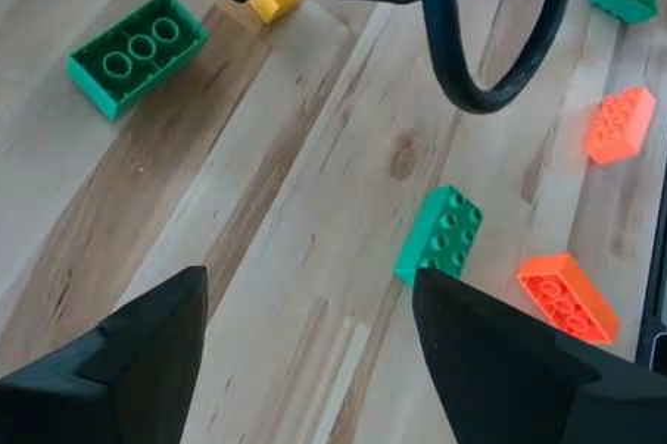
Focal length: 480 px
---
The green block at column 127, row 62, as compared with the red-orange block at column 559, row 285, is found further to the left in the image.
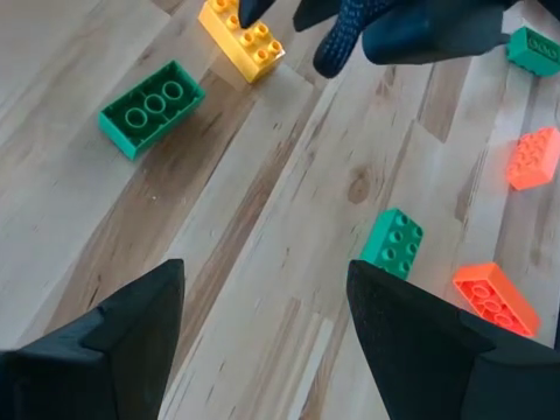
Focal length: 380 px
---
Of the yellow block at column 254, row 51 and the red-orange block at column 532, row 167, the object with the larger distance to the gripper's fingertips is the red-orange block.
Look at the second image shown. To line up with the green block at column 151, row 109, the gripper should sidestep left.
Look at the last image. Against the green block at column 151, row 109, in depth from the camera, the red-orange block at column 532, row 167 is farther.
